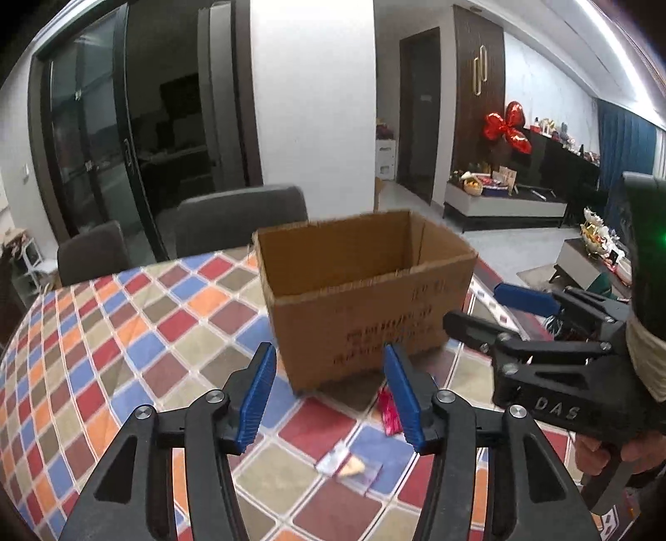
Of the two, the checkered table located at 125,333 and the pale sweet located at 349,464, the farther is the checkered table.
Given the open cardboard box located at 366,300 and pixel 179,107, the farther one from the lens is pixel 179,107.
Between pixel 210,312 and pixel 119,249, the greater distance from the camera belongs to pixel 119,249.
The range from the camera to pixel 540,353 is 3 inches.
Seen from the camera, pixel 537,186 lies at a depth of 86 inches.
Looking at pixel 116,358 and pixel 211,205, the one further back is pixel 211,205.
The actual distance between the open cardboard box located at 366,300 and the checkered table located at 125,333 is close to 18 inches.
